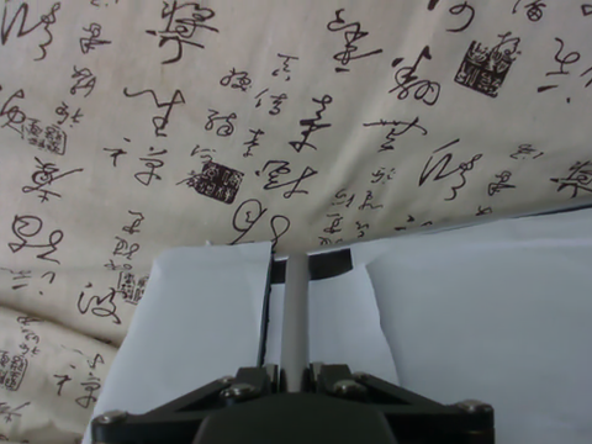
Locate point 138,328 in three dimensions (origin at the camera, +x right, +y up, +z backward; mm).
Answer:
(-93, -63, -334)

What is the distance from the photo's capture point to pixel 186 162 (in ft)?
1.334

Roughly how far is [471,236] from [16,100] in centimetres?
31.8

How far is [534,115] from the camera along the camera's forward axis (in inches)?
15.08

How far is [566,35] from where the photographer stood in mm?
359

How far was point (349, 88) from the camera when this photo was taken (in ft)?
1.243

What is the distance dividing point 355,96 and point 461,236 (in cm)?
11.8

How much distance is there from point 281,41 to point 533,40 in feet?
0.538

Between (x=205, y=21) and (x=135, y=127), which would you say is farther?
(x=135, y=127)

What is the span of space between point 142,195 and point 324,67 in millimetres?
166

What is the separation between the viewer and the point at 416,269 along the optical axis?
0.348 m

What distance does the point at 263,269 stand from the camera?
37.2cm

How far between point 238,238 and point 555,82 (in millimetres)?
254

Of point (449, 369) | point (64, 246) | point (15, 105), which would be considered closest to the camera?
point (449, 369)

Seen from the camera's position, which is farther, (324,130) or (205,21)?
(324,130)

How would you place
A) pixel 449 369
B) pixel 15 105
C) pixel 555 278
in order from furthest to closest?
pixel 15 105 > pixel 555 278 > pixel 449 369

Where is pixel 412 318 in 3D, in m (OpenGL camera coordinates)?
(0.068, -0.056, -0.323)

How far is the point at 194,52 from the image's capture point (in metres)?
0.369

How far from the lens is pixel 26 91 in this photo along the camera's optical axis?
0.381 meters

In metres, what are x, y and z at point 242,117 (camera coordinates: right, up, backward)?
(-0.038, 0.073, -0.390)

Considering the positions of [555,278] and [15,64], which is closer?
[555,278]

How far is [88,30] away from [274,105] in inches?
5.08

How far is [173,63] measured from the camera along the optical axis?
373mm
